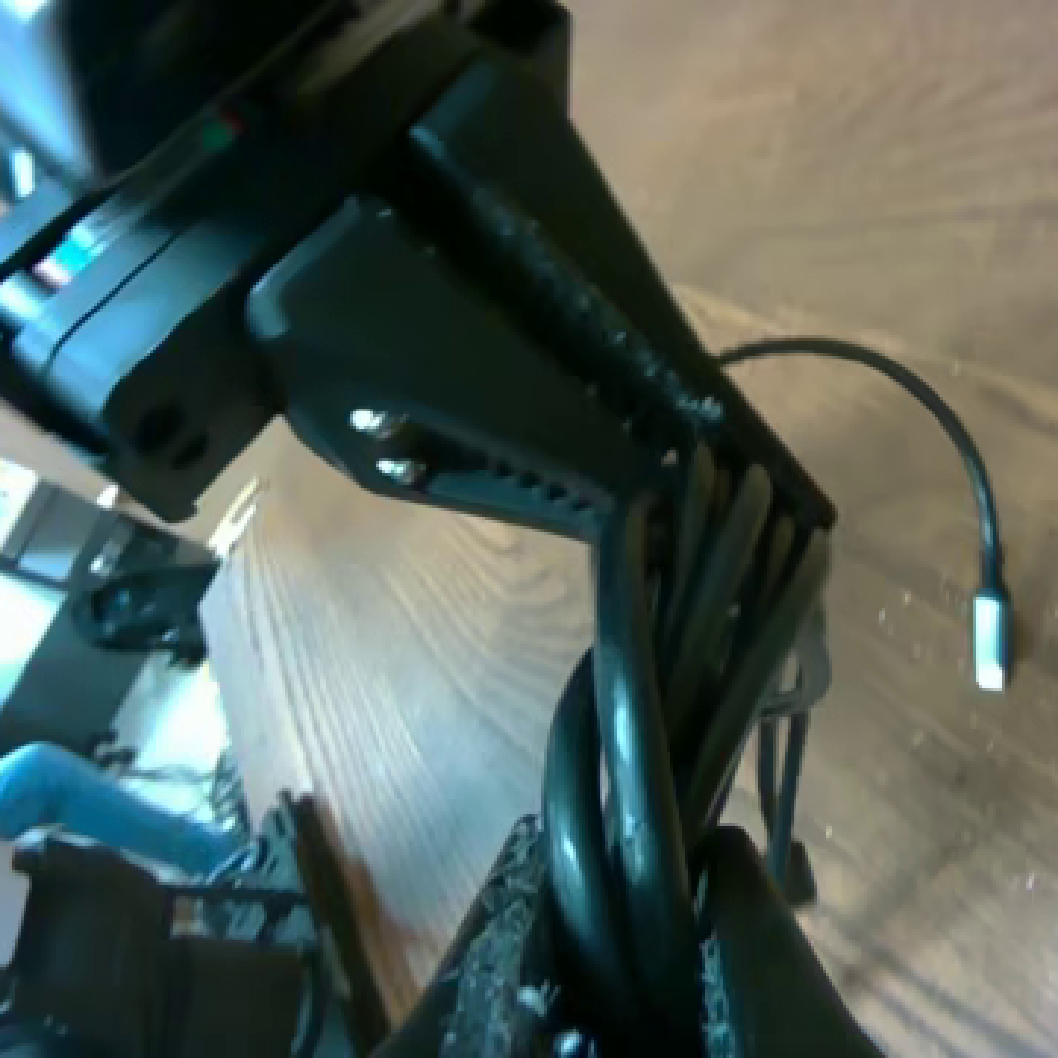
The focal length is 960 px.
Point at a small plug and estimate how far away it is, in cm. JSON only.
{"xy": [988, 603], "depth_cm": 28.5}
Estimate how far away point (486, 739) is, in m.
0.461
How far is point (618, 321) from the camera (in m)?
0.128
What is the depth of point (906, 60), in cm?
44.3
